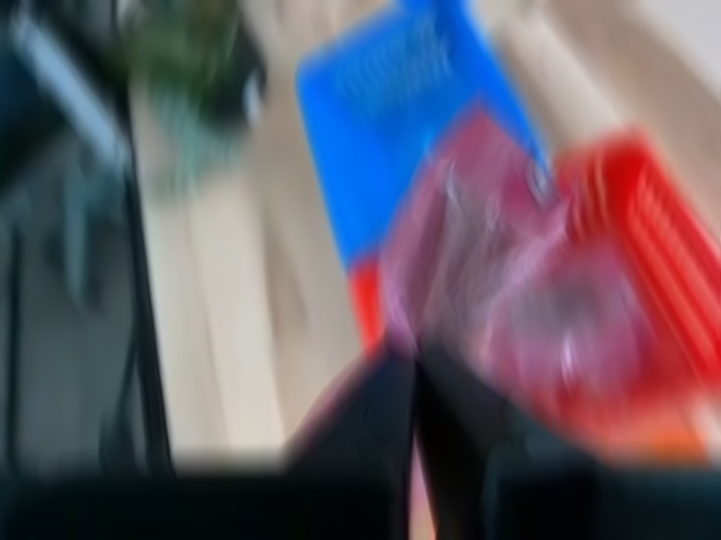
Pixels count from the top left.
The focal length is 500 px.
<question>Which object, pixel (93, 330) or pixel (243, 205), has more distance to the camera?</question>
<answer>pixel (93, 330)</answer>
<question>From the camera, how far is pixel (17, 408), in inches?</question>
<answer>approximately 72.4 inches</answer>
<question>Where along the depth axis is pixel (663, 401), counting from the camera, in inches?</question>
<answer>approximately 7.5 inches</answer>
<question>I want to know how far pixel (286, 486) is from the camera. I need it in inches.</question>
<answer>approximately 1.4 inches</answer>
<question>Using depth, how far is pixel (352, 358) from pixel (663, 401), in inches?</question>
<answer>approximately 6.8 inches</answer>
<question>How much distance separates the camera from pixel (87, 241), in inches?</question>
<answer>approximately 75.4 inches</answer>
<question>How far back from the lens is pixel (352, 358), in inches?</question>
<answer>approximately 12.3 inches</answer>
